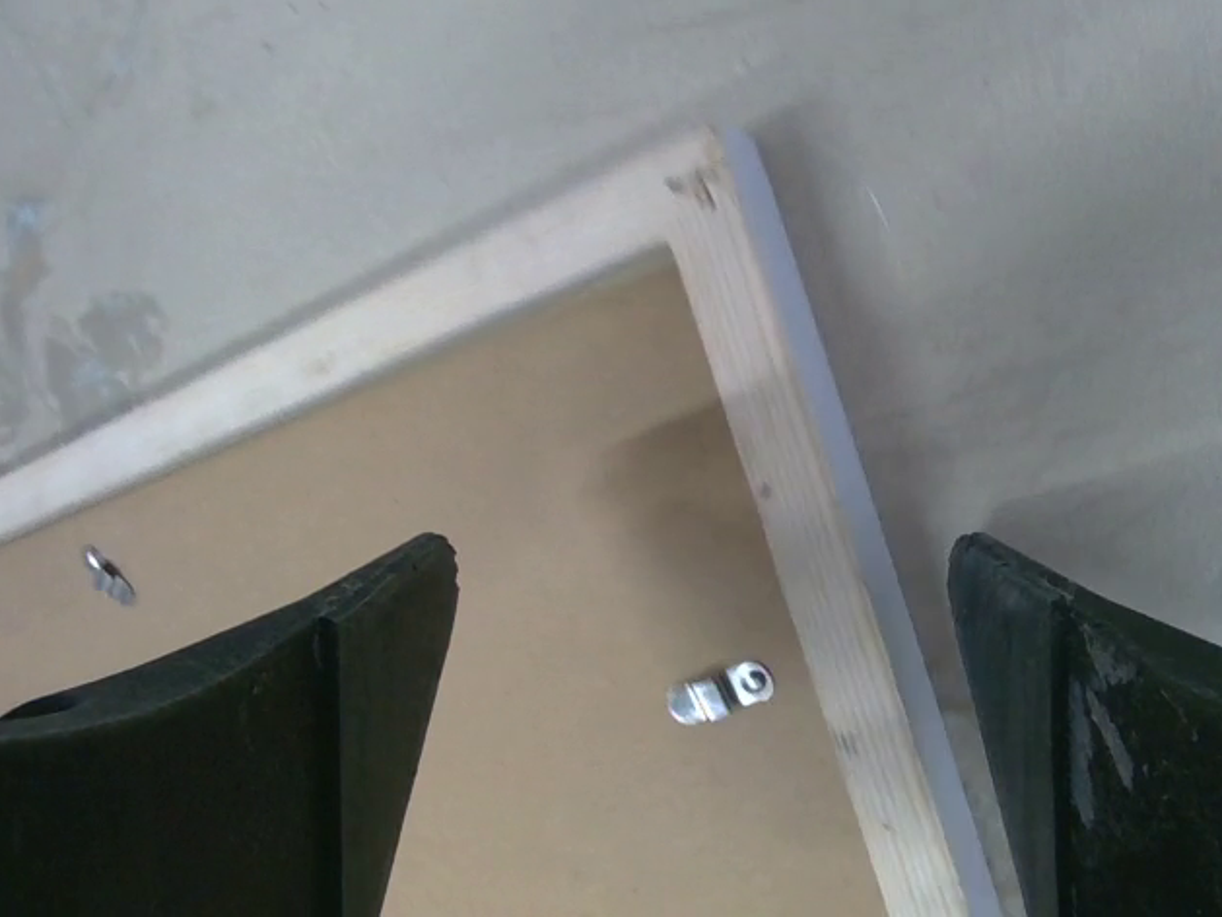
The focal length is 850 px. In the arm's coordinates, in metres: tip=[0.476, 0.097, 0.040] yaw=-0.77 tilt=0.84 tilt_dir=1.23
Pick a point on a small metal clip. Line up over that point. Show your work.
Small metal clip: at (721, 694)
Going straight down, the gripper lands at: (751, 524)
Offset right in the picture ~ -0.007 m
Offset up in the picture ~ -0.039 m
Picture right, in the arm's axes = (cos(yaw), sin(yaw)) = (cos(-0.77), sin(-0.77)) = (0.718, -0.696)
Picture up, in the arm's axes = (-sin(yaw), cos(yaw)) = (0.696, 0.718)
Move = offset right * picture right + offset up * picture up = -0.007 * (0.718, -0.696) + (-0.039) * (0.696, 0.718) = (-0.032, -0.023) m
New position = tip + move = (0.476, 0.097) + (-0.032, -0.023) = (0.444, 0.074) m
Length of the move = sqrt((-0.032)**2 + (-0.023)**2) = 0.039 m
Already lined up (within 0.02 m)? 0.039 >= 0.02, so no
